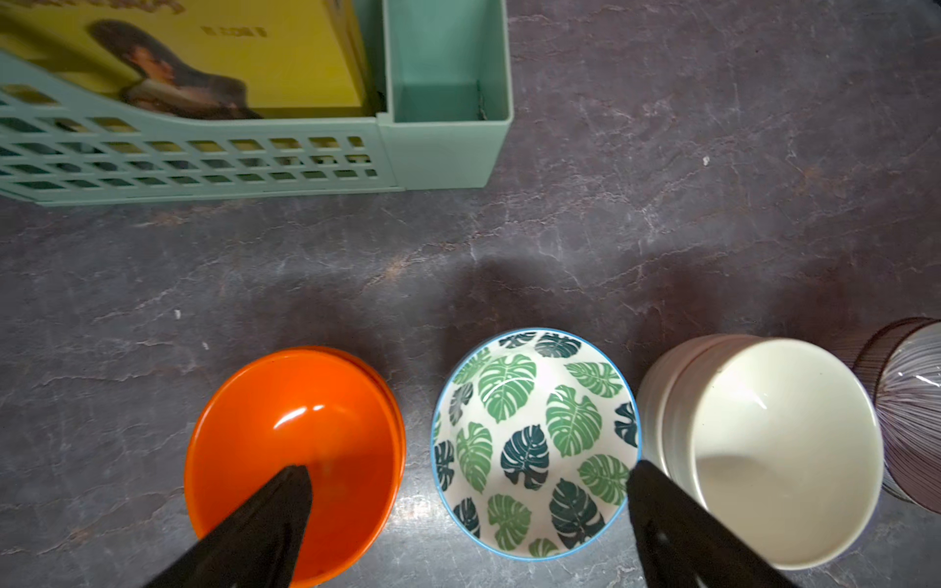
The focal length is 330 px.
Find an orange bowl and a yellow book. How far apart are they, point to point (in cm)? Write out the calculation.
Orange bowl: pixel (305, 407), depth ≈ 21.1 cm
Yellow book: pixel (184, 58), depth ≈ 14.1 cm
Offset across the image ≈ 16.4 cm
Depth offset = 21.1 − 14.1 = 7.0 cm
Distance = √(offset across the image² + depth offset²) = √(16.4² + 7.0²) = 17.8 cm
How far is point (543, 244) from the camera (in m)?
0.262
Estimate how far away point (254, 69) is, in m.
0.150
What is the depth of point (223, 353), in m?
0.238
